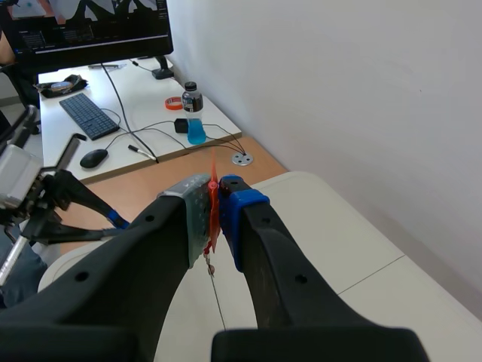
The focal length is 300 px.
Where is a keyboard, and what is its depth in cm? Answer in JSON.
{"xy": [94, 122], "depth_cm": 118.3}
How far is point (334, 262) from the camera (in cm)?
47.9
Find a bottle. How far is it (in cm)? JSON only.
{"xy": [193, 105], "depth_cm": 99.4}
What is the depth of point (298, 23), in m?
0.731
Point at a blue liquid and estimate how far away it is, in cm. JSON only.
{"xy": [196, 135], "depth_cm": 109.0}
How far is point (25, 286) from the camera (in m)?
0.981
